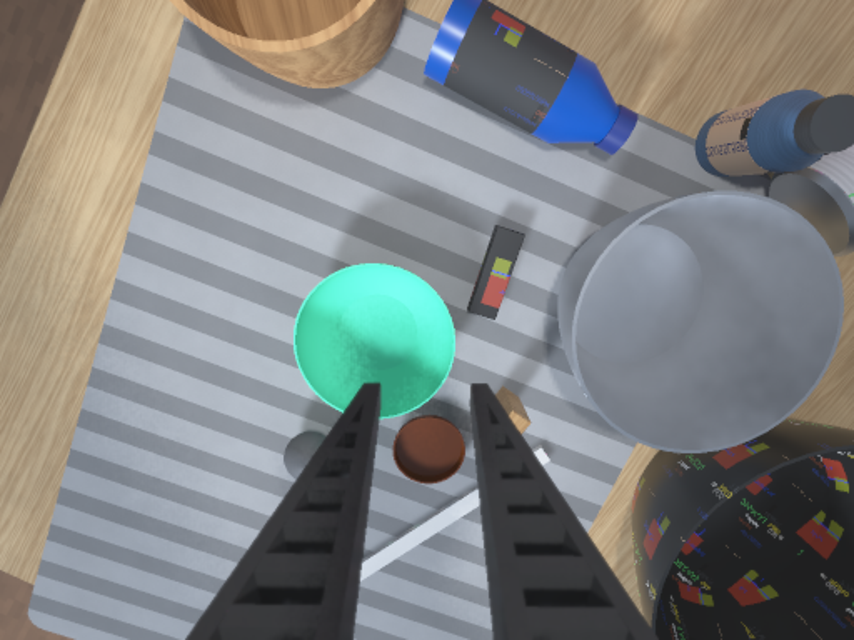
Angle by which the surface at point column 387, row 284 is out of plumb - 54°
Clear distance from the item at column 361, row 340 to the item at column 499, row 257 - 0.8 in
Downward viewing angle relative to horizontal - 76°
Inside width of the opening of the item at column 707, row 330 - 6.0 in
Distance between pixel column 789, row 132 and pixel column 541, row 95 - 5.6 in
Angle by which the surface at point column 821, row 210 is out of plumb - 0°
